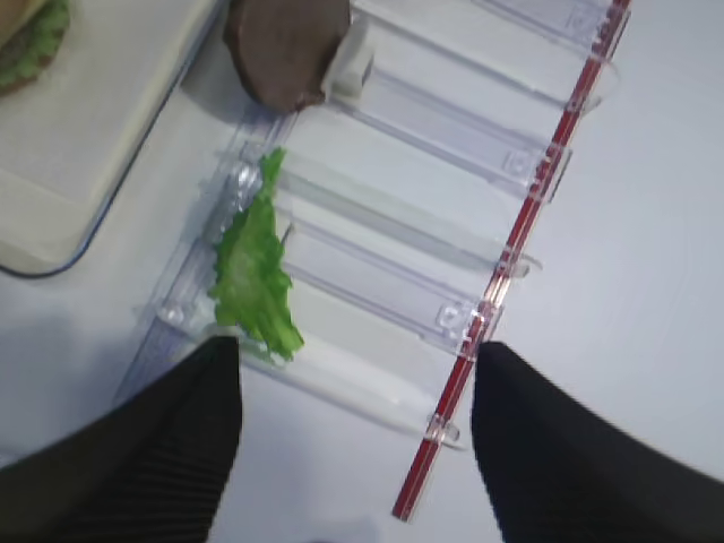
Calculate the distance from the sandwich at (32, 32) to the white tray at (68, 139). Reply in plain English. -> Roughly 0.060 metres in a straight line.
